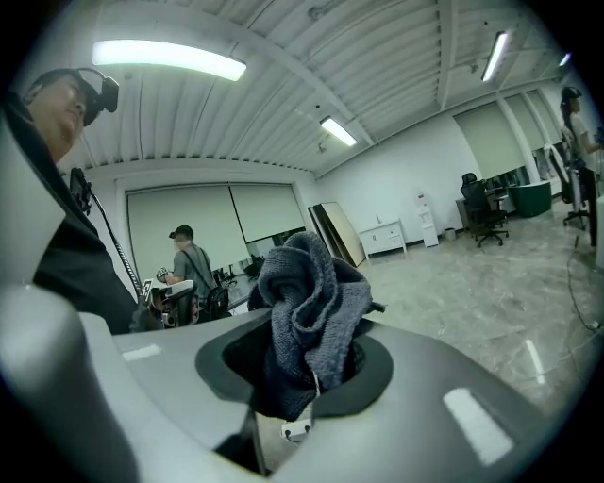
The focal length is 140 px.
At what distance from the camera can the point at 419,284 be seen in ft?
5.128

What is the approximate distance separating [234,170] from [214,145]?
1.966 ft

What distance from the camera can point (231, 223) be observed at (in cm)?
241.6

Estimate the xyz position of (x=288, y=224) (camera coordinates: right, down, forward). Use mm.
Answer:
(-268, -330, 3396)

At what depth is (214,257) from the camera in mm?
2083

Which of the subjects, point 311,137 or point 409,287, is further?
point 311,137

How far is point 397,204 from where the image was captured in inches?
123.20

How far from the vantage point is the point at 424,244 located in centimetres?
277.0

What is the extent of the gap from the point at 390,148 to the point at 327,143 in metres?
1.626

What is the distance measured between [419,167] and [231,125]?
154.21 inches

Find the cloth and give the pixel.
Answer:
(307,311)

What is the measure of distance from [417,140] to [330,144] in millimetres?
2148

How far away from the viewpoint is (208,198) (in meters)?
2.199

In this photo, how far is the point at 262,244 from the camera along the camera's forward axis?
2801mm

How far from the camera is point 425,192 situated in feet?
8.590

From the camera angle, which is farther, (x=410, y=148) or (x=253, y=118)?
(x=410, y=148)

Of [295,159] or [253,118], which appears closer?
[253,118]

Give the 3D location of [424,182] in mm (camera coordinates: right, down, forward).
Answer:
(2940, -1325, 2588)
